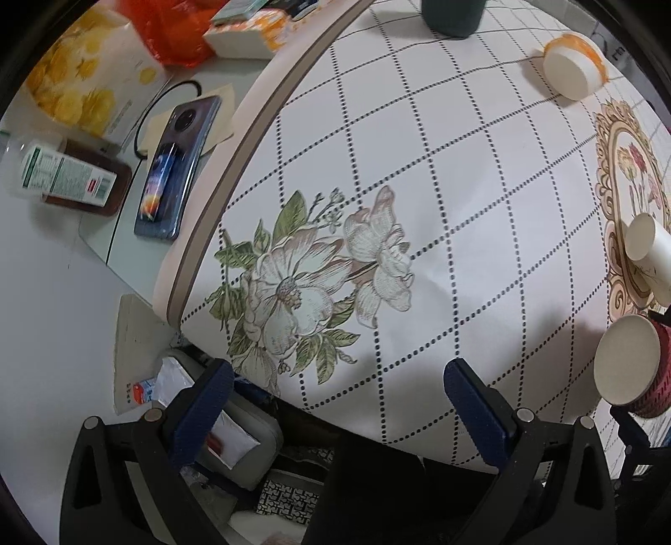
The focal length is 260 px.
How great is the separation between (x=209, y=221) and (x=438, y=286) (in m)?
0.192

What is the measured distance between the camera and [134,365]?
0.496m

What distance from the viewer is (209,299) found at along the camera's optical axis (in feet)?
0.656

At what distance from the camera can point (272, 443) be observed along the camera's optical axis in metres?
0.519

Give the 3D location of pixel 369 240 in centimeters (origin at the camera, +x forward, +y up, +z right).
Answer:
(17.8, 3.1, 2.2)

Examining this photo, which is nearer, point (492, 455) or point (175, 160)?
point (492, 455)

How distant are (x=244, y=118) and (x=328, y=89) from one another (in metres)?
0.083

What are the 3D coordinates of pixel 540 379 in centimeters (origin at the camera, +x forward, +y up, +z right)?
(15.5, -7.8, 17.0)

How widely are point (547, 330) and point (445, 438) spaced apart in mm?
121

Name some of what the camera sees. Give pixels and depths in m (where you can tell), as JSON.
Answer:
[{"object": "white cup", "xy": [649, 251]}, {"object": "orange-banded cup", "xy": [572, 65]}, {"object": "bottle", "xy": [71, 176]}, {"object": "dark green cup", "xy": [453, 15]}, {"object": "phone", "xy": [176, 167], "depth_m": 0.201}]

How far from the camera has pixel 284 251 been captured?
0.190 metres

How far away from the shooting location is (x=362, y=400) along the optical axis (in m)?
0.179

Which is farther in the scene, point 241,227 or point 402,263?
point 241,227

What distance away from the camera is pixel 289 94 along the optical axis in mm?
189

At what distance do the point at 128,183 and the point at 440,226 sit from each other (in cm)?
35.2

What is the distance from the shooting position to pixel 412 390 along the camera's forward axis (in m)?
0.173

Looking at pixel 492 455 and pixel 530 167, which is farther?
pixel 530 167

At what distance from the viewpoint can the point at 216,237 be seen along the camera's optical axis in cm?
20.0
